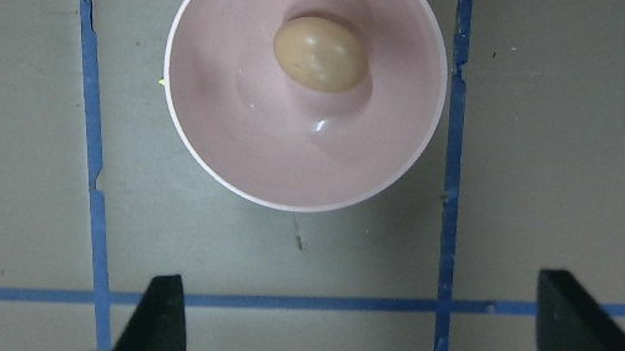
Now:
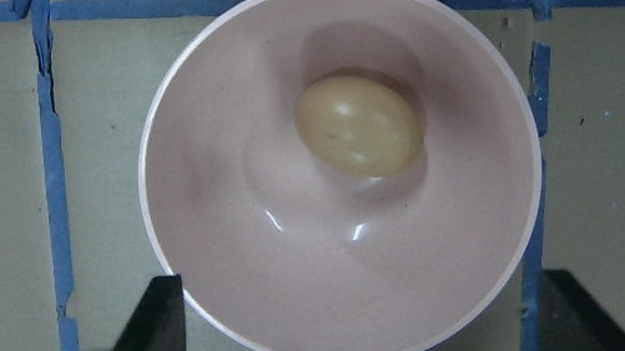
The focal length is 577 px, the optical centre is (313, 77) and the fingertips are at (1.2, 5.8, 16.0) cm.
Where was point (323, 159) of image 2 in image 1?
[294, 77]
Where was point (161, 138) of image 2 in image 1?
[180, 46]
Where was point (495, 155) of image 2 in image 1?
[419, 75]
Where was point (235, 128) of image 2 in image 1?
[231, 46]
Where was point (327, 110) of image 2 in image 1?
[298, 41]
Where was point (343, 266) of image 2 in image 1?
[307, 151]
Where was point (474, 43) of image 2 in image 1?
out of view
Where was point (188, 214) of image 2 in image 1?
[197, 104]
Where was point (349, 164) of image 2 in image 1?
[313, 81]
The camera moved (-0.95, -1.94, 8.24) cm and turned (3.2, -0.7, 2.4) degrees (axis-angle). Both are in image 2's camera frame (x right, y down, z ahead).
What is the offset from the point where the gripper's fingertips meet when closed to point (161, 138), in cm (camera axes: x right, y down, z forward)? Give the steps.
Same point in image 1: (180, 46)
Lens distortion: small
With the camera's turn undone = (180, 46) rotated by (-3.2, 0.7, -2.4) degrees = (187, 84)
Parallax in y = 84 - 138 = -54 px
Pixels from centre = 84 - 77 = 7 px
Depth = (focal length * move down - pixels from centre * move ahead) / parallax = (577 * (-1.94) - 7 * 8.24) / (-54) = (-1119.38 - 57.68) / (-54) = -1177.06 / (-54) = 21.8 cm
Right of the camera = (x - centre x) * depth / focal length = (161 - 313) * 21.8 / 577 = -5.7 cm
Down from the camera = (y - centre y) * depth / focal length = (138 - 77) * 21.8 / 577 = 2.3 cm
Offset = (right, down, depth) - fingertips = (-5.7, 2.3, 21.8) - (1.2, 5.8, 16.0) = (-6.9, -3.5, 5.8) cm
Between the fingers? no
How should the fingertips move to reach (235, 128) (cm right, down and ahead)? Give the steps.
Same point in image 1: (231, 46)
Lens distortion: small
With the camera's turn undone = (231, 46) rotated by (-3.2, 0.7, -2.4) degrees = (238, 82)
Parallax in y = 82 - 128 = -46 px
Pixels from centre = 82 - 77 = 5 px
Depth = (focal length * move down - pixels from centre * move ahead) / parallax = (577 * (-1.94) - 5 * 8.24) / (-46) = (-1119.38 - 41.2) / (-46) = -1160.58 / (-46) = 25.2 cm
Right of the camera = (x - centre x) * depth / focal length = (235 - 313) * 25.2 / 577 = -3.4 cm
Down from the camera = (y - centre y) * depth / focal length = (128 - 77) * 25.2 / 577 = 2.2 cm
Offset = (right, down, depth) - fingertips = (-3.4, 2.2, 25.2) - (1.2, 5.8, 16.0) = (-4.6, -3.6, 9.2) cm
Between the fingers? no
